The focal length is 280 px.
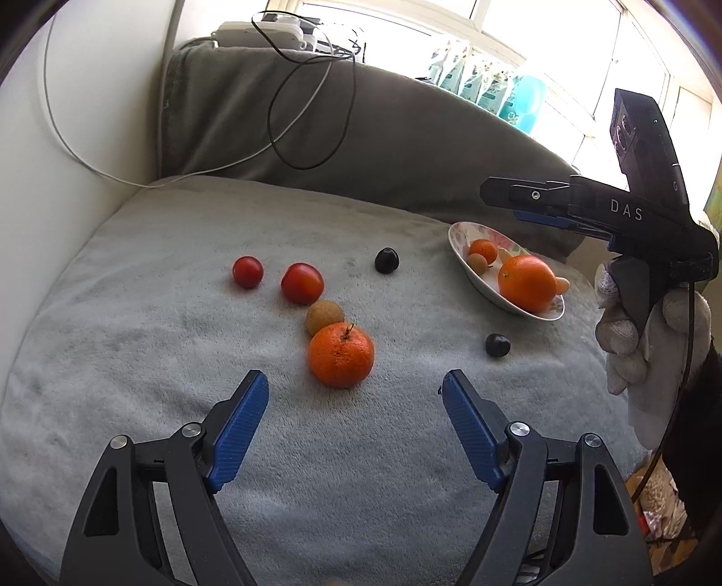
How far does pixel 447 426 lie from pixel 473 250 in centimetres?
23.0

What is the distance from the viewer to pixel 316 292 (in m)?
0.210

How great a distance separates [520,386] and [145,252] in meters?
0.357

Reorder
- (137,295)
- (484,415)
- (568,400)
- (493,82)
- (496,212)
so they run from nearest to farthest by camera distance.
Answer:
(484,415)
(137,295)
(568,400)
(496,212)
(493,82)

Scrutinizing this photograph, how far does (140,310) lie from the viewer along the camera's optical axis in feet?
0.520

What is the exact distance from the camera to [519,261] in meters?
0.258

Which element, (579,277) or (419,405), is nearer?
(419,405)

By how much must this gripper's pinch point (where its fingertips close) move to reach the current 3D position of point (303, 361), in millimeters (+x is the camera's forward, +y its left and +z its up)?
(44, 33, -6)

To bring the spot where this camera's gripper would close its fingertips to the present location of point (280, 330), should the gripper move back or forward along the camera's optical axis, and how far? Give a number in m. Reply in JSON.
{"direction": "forward", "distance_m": 0.059}

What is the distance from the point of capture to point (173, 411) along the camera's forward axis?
0.122 m

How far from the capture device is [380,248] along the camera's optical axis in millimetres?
299

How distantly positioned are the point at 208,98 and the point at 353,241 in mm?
279

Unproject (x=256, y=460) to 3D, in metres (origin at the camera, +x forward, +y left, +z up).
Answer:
(0.120, 0.051, -0.084)

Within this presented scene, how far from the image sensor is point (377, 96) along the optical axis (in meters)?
0.289

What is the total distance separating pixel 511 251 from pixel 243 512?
1.389 feet

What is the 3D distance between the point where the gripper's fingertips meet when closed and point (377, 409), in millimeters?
47

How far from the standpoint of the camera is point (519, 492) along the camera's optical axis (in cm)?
4.5

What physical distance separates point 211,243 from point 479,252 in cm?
29.9

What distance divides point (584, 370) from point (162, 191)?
1.874 ft

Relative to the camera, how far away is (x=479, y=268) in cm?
29.9

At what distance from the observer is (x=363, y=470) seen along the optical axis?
0.131 m

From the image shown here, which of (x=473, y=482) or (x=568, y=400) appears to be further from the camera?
(x=568, y=400)

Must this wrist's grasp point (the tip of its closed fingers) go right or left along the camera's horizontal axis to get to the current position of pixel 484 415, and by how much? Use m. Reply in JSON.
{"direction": "right", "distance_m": 0.043}

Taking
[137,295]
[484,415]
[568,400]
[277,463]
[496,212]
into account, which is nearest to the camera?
[484,415]

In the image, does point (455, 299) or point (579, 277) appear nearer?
point (455, 299)

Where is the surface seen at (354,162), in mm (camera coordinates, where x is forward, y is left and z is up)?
(356, 1, 191)

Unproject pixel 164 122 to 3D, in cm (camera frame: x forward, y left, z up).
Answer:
(25.0, 25.7, 24.0)
